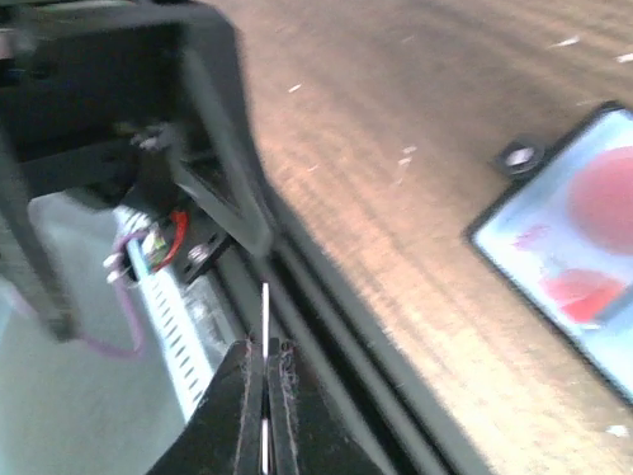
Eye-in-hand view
Along the approach direction, how far is the large red circle at 619,191 past the fingertips? Use cm. Return JSON.
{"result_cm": 14.2}

Does the end effector need a leftward or rightward shift to align with the large red circle at 619,191? Return JSON.
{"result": "right"}

